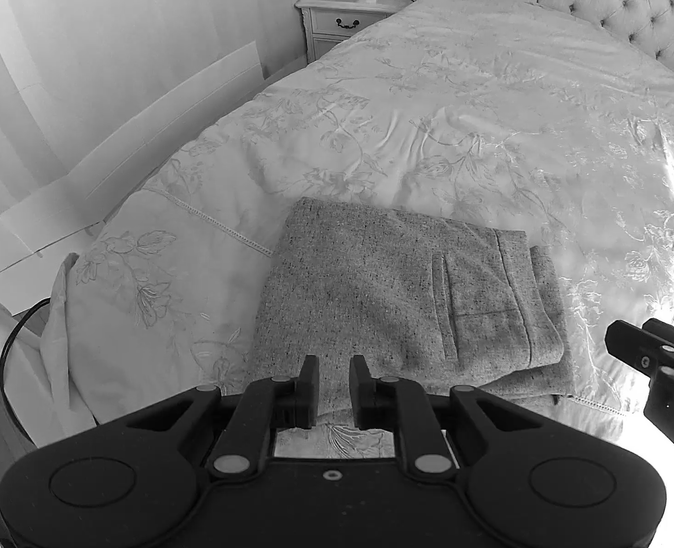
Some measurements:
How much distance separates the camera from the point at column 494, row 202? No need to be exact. 42 centimetres
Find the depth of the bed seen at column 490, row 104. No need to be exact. 56 centimetres
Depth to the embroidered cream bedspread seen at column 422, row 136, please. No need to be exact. 49 centimetres
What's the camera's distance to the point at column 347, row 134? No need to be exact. 50 centimetres
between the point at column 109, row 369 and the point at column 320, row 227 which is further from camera the point at column 320, row 227
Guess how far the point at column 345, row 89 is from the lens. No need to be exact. 58 centimetres
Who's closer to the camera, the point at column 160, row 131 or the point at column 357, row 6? the point at column 160, row 131
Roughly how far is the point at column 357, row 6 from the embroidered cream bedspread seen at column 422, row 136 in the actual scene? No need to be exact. 120 centimetres
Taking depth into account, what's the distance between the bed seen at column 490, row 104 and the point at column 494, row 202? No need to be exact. 29 centimetres
